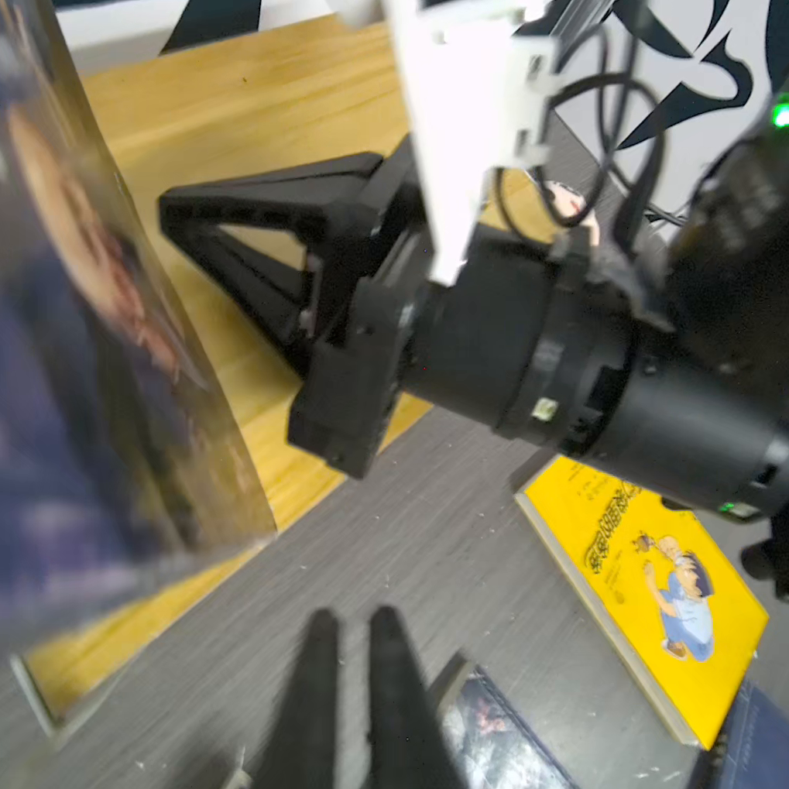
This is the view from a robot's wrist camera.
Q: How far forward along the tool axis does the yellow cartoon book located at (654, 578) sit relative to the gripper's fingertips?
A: Roughly 24.2 centimetres.
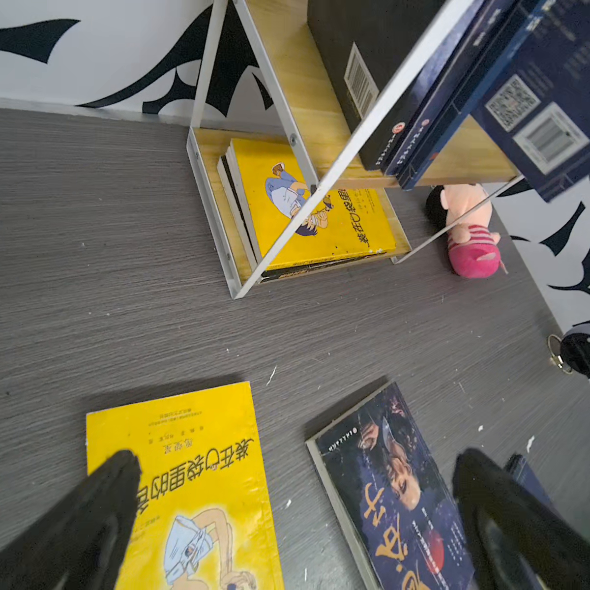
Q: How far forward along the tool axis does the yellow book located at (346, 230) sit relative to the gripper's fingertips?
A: Roughly 34.3 centimetres.
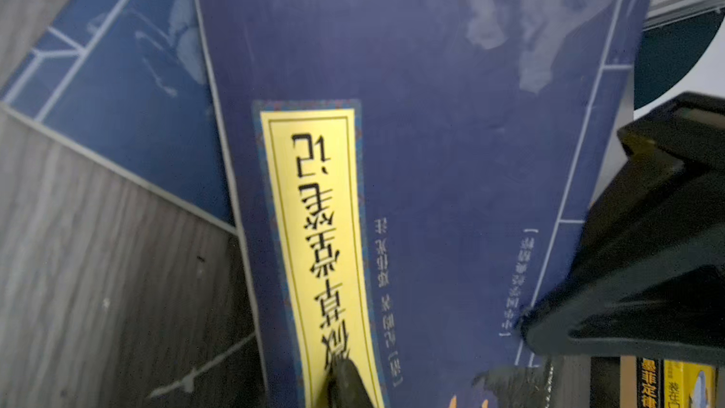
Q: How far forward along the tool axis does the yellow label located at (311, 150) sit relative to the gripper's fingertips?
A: Roughly 0.9 centimetres.
